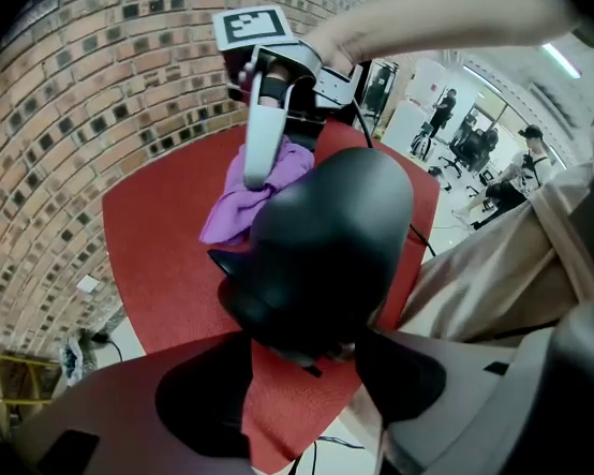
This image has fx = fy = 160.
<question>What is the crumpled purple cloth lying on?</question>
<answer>The purple cloth is lying on a red surface.</answer>
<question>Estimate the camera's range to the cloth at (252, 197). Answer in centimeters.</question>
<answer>About 15.2 cm</answer>
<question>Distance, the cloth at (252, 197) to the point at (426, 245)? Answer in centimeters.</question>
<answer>About 33.2 cm</answer>
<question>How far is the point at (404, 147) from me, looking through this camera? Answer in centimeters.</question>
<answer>About 129.0 cm</answer>
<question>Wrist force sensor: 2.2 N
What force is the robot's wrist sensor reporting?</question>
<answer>2.2 N</answer>
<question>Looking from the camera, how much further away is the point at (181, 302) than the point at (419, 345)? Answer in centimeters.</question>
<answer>About 12.3 cm</answer>
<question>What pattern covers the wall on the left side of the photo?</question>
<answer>A brick pattern</answer>
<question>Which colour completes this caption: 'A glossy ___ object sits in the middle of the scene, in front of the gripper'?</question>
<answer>Black</answer>
